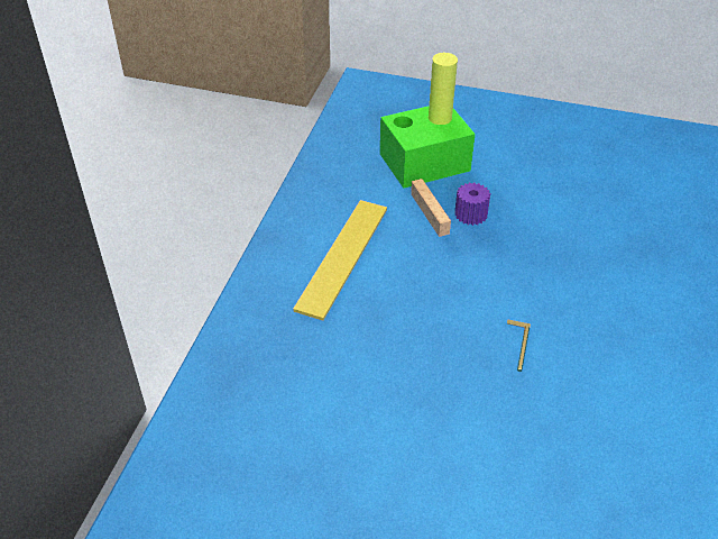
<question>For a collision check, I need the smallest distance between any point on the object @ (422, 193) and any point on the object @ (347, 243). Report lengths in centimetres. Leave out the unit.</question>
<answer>2.5</answer>
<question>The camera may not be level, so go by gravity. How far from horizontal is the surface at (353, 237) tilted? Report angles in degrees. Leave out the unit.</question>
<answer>0</answer>
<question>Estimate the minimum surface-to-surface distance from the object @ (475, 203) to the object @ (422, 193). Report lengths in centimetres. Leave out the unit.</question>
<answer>1.3</answer>
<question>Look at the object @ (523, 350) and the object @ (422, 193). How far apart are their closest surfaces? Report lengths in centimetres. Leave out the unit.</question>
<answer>9.5</answer>
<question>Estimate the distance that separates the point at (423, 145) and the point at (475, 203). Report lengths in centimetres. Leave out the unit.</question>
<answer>6.6</answer>
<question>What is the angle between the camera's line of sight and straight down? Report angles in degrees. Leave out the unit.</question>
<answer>45</answer>
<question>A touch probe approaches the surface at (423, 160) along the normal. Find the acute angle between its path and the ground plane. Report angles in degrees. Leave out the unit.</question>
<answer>0</answer>
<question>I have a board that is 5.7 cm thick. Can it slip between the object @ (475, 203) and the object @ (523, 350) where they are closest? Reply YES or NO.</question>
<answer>YES</answer>
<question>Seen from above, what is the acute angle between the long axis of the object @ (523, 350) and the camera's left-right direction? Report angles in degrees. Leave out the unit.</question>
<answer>74</answer>
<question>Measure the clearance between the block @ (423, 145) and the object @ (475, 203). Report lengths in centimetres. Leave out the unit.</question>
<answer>3.6</answer>
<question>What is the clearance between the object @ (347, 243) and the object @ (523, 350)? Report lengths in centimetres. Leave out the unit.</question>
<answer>11.8</answer>
